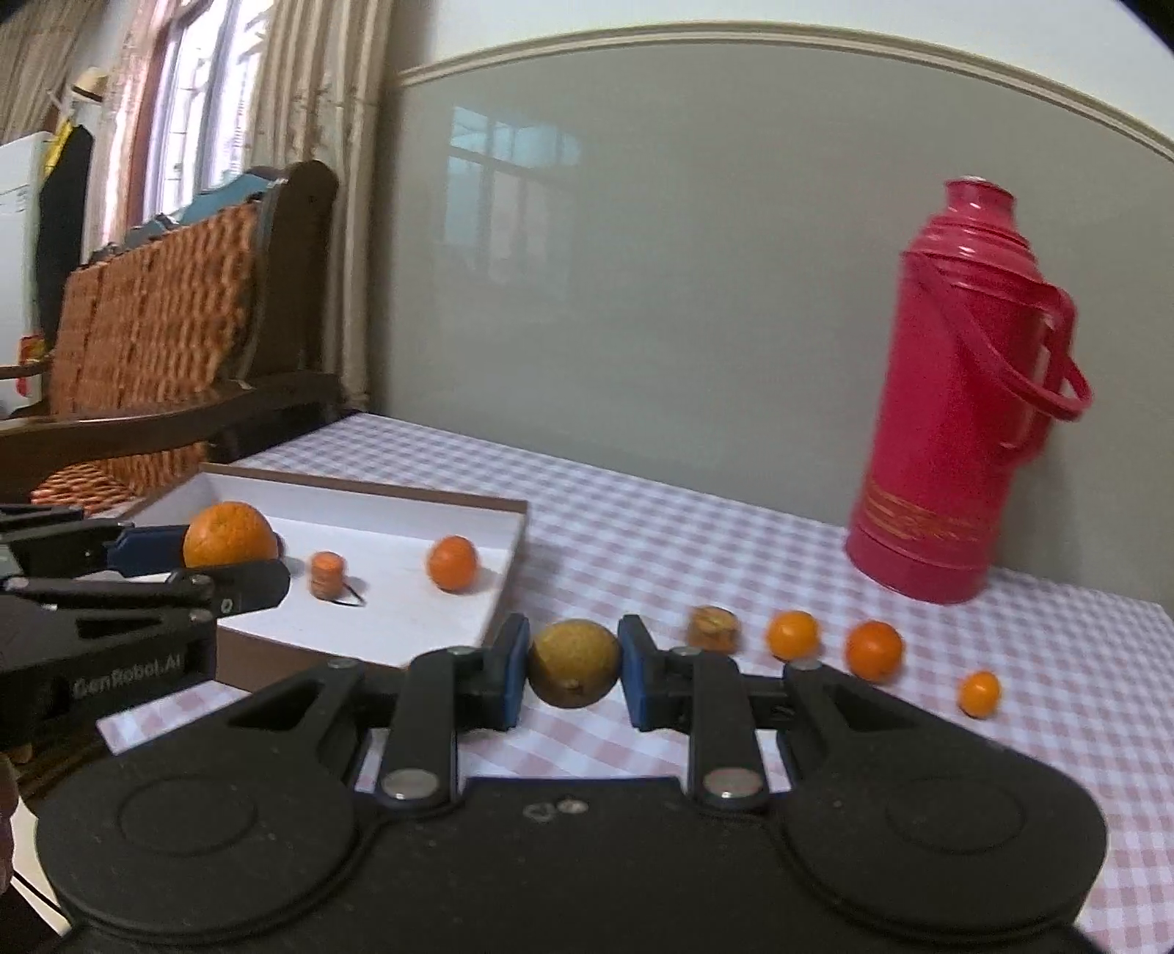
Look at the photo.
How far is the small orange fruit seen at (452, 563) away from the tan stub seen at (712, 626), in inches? ~7.0 in
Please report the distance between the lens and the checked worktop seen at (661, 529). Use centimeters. ~50.0 cm
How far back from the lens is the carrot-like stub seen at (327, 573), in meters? ~0.344 m
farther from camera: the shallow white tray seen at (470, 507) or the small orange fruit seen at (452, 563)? The shallow white tray
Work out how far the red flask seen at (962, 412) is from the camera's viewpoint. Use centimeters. ~34.7 cm
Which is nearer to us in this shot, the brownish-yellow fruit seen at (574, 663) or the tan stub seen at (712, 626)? The brownish-yellow fruit
